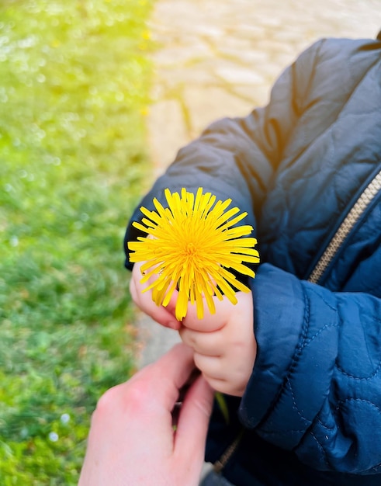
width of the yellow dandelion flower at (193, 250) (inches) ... 1.8
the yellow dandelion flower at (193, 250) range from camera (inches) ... 9.4
